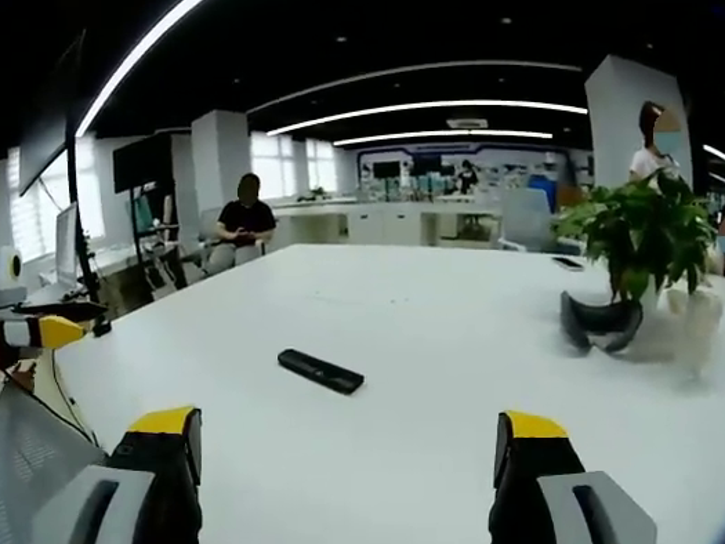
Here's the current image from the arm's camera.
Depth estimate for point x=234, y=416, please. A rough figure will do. Roughly 0.32 m
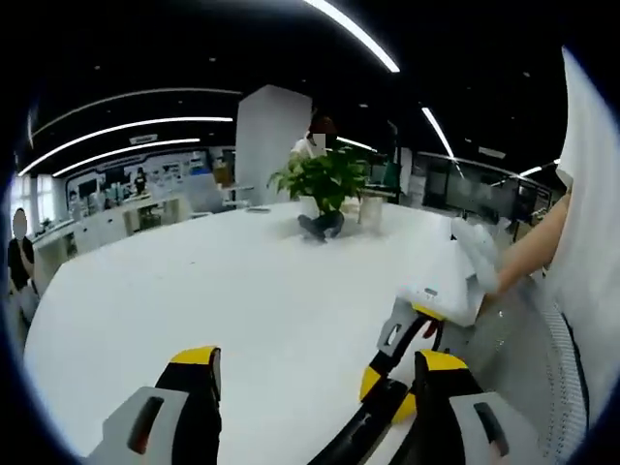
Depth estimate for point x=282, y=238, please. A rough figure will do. Roughly 0.70 m
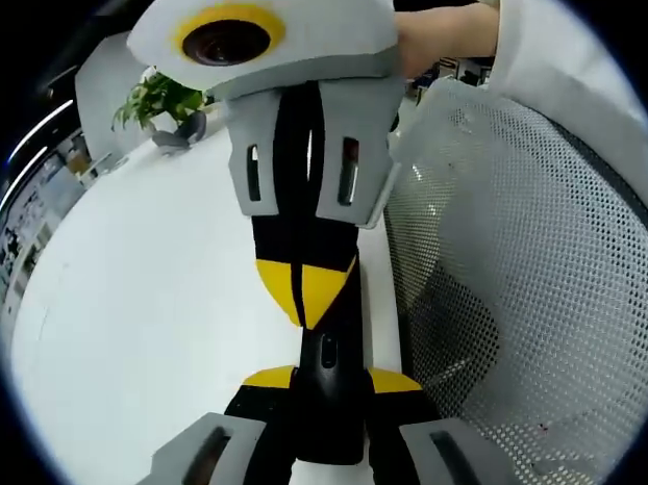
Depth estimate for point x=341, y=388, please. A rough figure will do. Roughly 0.10 m
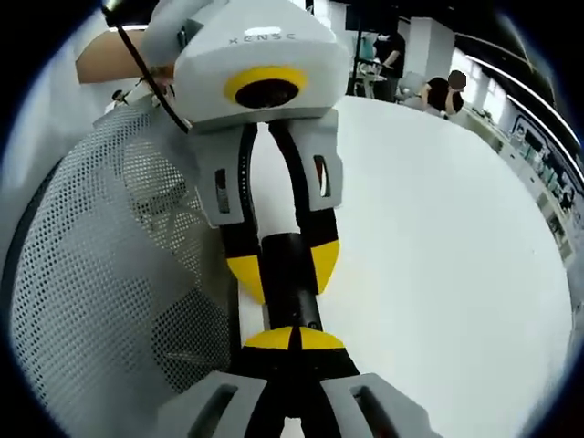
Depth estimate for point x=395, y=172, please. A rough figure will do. Roughly 0.26 m
